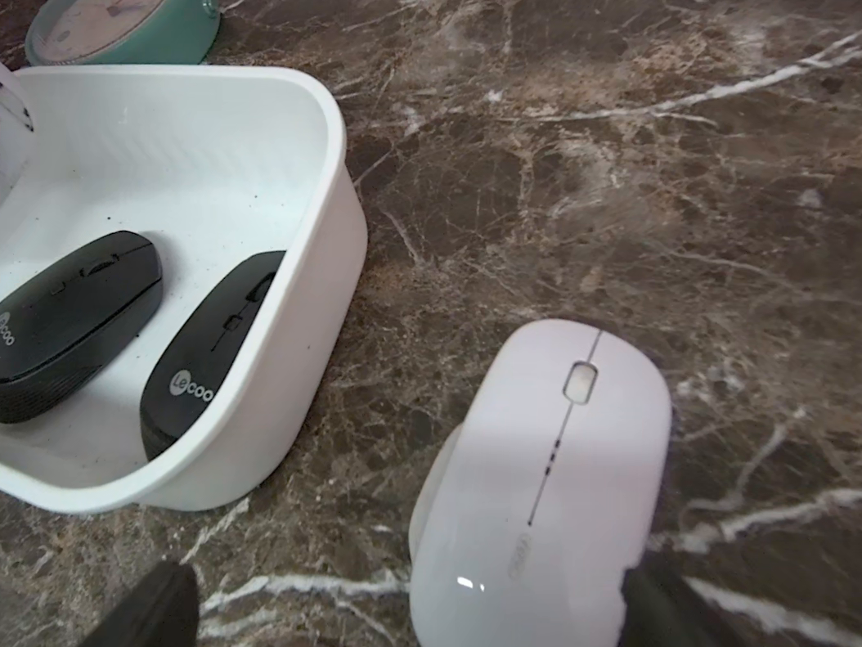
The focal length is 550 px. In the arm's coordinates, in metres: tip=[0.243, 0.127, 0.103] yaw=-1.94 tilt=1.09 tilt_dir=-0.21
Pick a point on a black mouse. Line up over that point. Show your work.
Black mouse: pixel (71, 319)
Going straight down, the gripper lands at: (473, 626)
Gap right in the image ≈ -0.169 m
Gap up in the image ≈ 0.110 m
Image right, in the arm's axes = (cos(yaw), sin(yaw)) = (cos(-1.94), sin(-1.94)) = (-0.361, -0.933)
Image up, in the arm's axes = (-sin(yaw), cos(yaw)) = (0.933, -0.361)
Move = gap right · image right + gap up · image up = -0.169 · (-0.361, -0.933) + 0.110 · (0.933, -0.361) = (0.164, 0.118) m
New position = tip + move = (0.243, 0.127) + (0.164, 0.118) = (0.407, 0.245) m
Distance to move = √(0.164² + 0.118²) = 0.202 m
Lined up to begin with (within 0.02 m)? 0.202 ≥ 0.02, so no
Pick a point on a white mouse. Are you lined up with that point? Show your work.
White mouse: pixel (529, 527)
Going straight down, the gripper lands at: (473, 626)
Gap right in the image ≈ 0.018 m
Gap up in the image ≈ 0.021 m
Image right, in the arm's axes = (cos(yaw), sin(yaw)) = (cos(-1.94), sin(-1.94)) = (-0.361, -0.933)
Image up, in the arm's axes = (-sin(yaw), cos(yaw)) = (0.933, -0.361)
Move = gap right · image right + gap up · image up = 0.018 · (-0.361, -0.933) + 0.021 · (0.933, -0.361) = (0.013, -0.024) m
New position = tip + move = (0.243, 0.127) + (0.013, -0.024) = (0.256, 0.103) m
Distance to move = √(0.013² + (-0.024)²) = 0.027 m
Lined up (within 0.02 m)? 0.027 ≥ 0.02, so no
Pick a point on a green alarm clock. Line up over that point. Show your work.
Green alarm clock: pixel (136, 12)
Going straight down, the gripper lands at: (473, 626)
Gap right in the image ≈ -0.193 m
Gap up in the image ≈ 0.319 m
Image right, in the arm's axes = (cos(yaw), sin(yaw)) = (cos(-1.94), sin(-1.94)) = (-0.361, -0.933)
Image up, in the arm's axes = (-sin(yaw), cos(yaw)) = (0.933, -0.361)
Move = gap right · image right + gap up · image up = -0.193 · (-0.361, -0.933) + 0.319 · (0.933, -0.361) = (0.367, 0.065) m
New position = tip + move = (0.243, 0.127) + (0.367, 0.065) = (0.610, 0.192) m
Distance to move = √(0.367² + 0.065²) = 0.373 m
Lined up to begin with (within 0.02 m)? 0.373 ≥ 0.02, so no
